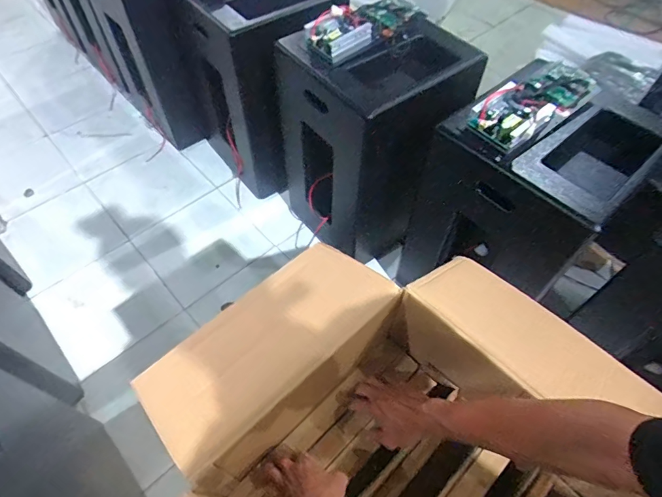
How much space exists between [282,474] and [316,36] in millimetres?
977

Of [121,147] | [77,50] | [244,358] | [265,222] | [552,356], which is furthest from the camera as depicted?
[77,50]

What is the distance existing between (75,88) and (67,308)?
1.227 metres

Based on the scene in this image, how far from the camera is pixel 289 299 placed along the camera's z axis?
2.138 feet

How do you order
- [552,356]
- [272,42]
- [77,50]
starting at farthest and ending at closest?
[77,50] → [272,42] → [552,356]

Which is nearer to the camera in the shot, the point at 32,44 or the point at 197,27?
the point at 197,27

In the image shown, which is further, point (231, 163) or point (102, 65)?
point (102, 65)

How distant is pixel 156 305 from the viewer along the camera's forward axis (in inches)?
56.58

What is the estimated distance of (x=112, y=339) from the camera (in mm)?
1355

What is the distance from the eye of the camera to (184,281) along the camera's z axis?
58.76 inches

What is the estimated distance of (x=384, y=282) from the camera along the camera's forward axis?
640 mm

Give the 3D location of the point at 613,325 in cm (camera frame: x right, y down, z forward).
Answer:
(63.3, 17.3, 93.3)

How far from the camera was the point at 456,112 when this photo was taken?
919 millimetres

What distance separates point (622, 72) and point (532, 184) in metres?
1.552

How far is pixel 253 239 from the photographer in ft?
5.313

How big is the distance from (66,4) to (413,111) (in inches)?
72.27

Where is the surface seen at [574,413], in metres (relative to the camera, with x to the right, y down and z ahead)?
(0.238, 0.161, 0.407)

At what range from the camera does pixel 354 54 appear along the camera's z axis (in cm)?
108.6

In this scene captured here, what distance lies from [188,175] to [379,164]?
97.0cm

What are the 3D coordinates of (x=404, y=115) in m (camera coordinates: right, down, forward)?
(0.166, -0.301, 0.942)

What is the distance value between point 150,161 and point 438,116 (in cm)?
133.7

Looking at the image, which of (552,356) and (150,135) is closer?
(552,356)

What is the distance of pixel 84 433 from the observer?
100.7 centimetres
